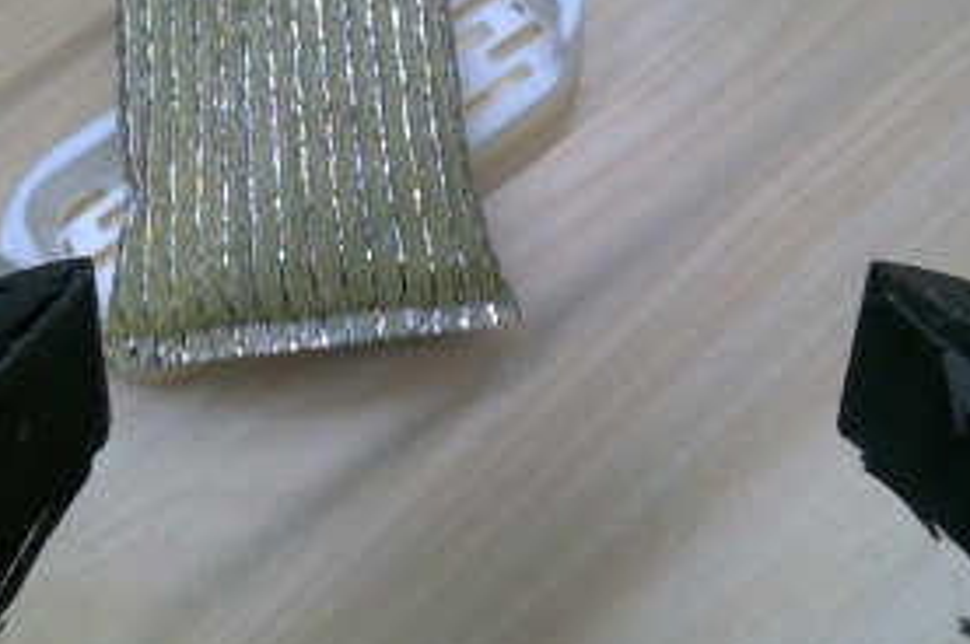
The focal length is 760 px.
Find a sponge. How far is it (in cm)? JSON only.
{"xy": [299, 110], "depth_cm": 18.3}
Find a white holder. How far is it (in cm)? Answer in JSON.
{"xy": [502, 19], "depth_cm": 20.5}
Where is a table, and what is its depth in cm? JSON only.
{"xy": [786, 141], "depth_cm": 19.6}
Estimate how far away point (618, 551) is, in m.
0.168
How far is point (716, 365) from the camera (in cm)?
17.9
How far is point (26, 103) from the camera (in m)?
0.242
